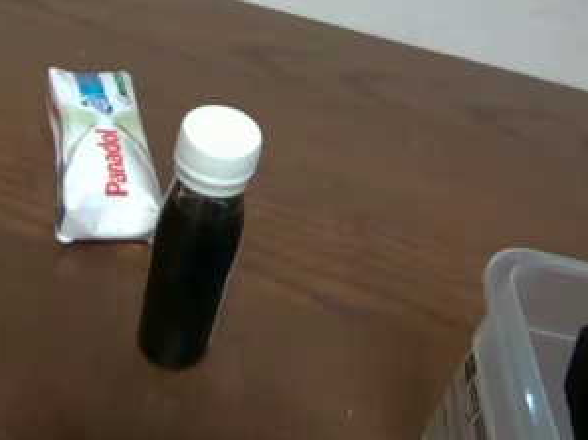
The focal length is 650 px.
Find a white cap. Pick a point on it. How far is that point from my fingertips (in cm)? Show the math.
Where the fingertips would meet: pixel (243, 362), depth ≈ 9.5 cm
White cap: pixel (218, 139), depth ≈ 22.2 cm
Ahead = object depth - fingertip depth = 22.2 - 9.5 = 12.7 cm
Right of the fingertips ≈ -1.0 cm
Down from the fingertips ≈ -3.2 cm
Straight-line distance = √(ahead² + right² + down²) = √(12.7² + (-1.0)² + (-3.2)²) = 13.1 cm
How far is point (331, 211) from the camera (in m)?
0.383
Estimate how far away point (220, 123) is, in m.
0.228
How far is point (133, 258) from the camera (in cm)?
31.8
